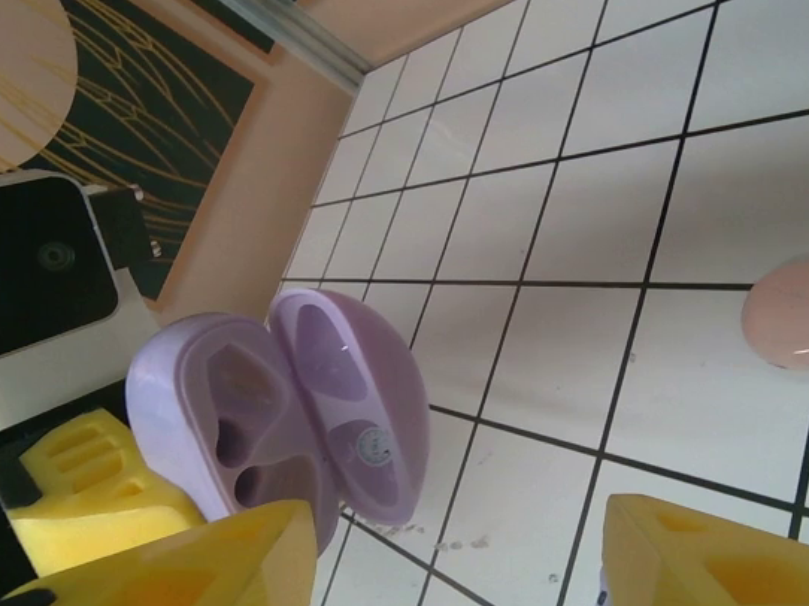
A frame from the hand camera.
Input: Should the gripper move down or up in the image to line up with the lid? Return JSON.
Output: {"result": "up"}
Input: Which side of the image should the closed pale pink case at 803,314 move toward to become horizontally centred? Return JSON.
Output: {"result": "left"}
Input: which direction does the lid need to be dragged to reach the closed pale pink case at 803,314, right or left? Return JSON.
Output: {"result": "right"}
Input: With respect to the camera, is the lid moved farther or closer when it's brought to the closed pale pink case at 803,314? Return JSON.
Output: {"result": "farther"}
